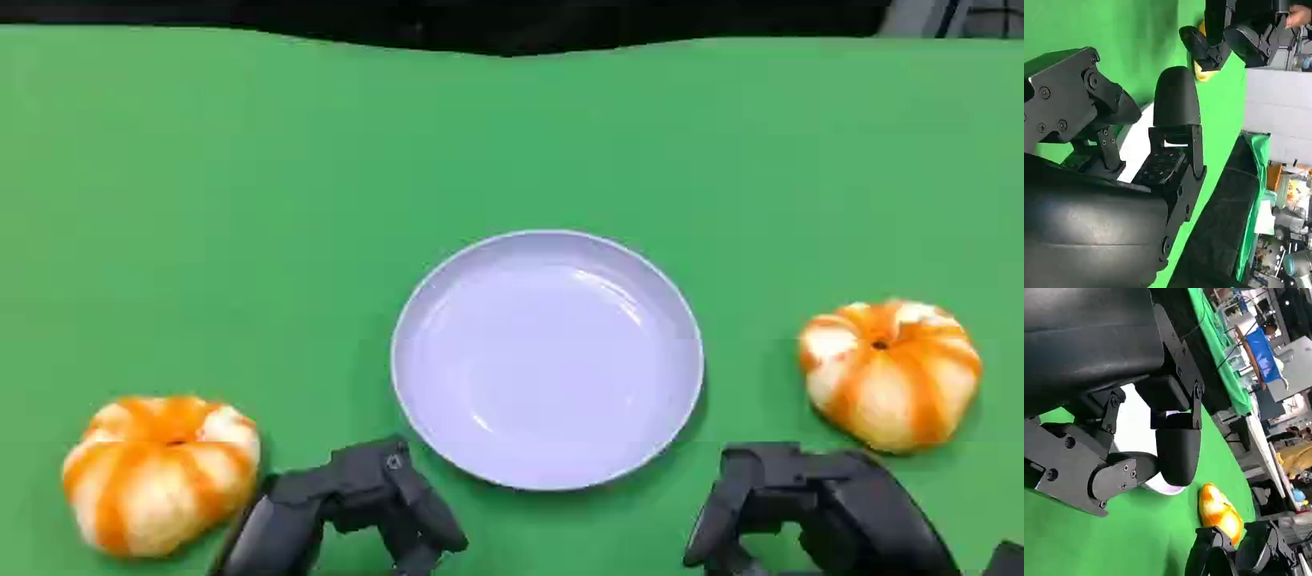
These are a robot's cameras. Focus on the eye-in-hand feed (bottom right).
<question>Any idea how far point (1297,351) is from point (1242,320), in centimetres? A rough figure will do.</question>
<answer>83 cm</answer>
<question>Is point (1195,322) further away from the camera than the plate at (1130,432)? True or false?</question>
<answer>true</answer>
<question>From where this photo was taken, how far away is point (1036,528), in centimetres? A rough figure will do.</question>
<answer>15 cm</answer>
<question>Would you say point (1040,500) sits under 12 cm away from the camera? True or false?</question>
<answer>false</answer>
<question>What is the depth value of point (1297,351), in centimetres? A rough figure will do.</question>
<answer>149 cm</answer>
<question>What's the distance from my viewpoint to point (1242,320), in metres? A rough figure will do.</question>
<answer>2.14 m</answer>
